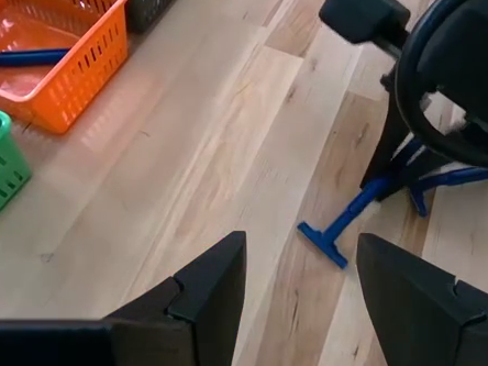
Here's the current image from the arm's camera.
the orange bin seen at (82,74) distance (gripper tips) (metres): 0.222
fingertip move to the razor seen at (12,57) (metres): 0.216 left / 0.060 up / 0.202 forward
